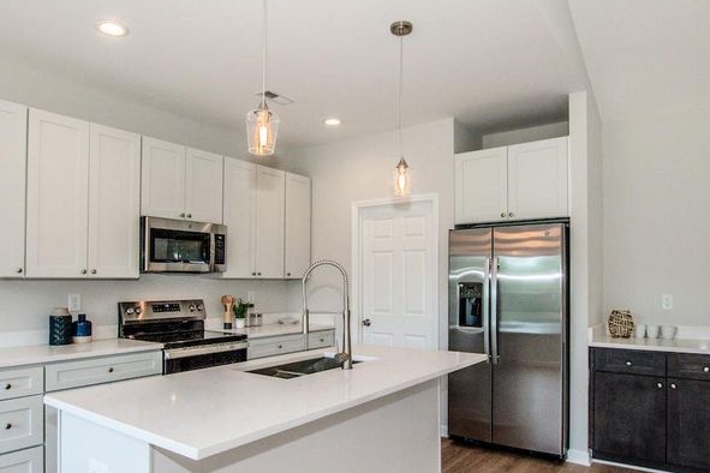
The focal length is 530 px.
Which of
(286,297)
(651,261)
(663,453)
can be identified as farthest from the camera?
(286,297)

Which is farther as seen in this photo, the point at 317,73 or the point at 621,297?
the point at 621,297

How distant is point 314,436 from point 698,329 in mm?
3277

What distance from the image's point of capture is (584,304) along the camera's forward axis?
3781 millimetres

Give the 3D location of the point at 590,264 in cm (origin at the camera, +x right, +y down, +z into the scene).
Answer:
(169, 21, 384)

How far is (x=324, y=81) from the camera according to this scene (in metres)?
3.62

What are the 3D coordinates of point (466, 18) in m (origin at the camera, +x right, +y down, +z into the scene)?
(0.57, -1.11, 2.81)

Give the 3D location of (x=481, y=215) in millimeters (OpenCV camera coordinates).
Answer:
(1007, -161, 4296)

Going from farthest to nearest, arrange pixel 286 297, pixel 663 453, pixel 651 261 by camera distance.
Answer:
pixel 286 297, pixel 651 261, pixel 663 453

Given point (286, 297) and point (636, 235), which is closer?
point (636, 235)

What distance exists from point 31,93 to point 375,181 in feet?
8.87

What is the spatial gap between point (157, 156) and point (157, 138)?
32cm

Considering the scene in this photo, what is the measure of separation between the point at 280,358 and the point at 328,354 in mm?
291

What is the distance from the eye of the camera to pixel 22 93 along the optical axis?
3.41 metres

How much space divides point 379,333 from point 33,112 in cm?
312

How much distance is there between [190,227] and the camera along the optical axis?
13.3ft

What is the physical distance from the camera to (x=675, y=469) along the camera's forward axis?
135 inches

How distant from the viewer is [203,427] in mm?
1524

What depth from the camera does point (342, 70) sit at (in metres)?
3.45

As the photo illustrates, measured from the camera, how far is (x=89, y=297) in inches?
145

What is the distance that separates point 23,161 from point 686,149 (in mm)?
4575

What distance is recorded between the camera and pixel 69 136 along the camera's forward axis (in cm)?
337

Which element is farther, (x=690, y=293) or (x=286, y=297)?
(x=286, y=297)
